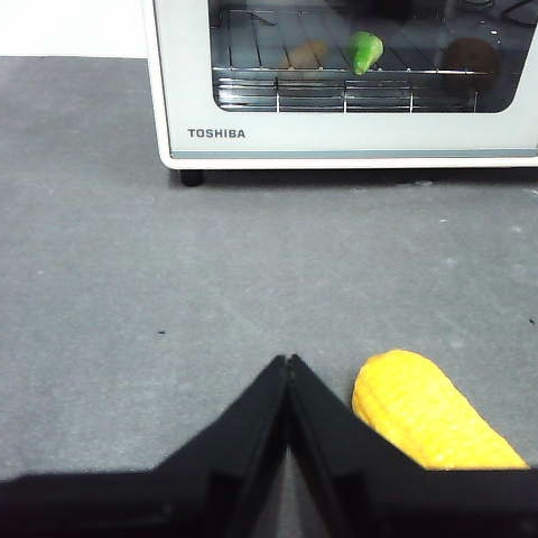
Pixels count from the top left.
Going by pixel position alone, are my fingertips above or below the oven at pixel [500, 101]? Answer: below
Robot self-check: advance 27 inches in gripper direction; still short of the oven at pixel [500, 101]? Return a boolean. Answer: false
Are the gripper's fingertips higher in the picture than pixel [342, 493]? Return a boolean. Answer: true
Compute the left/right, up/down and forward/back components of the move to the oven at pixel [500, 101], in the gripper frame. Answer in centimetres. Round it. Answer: 16 centimetres right, 5 centimetres up, 30 centimetres forward
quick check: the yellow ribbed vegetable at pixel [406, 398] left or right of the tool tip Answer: right
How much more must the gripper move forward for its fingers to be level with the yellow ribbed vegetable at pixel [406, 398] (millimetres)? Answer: 70 millimetres
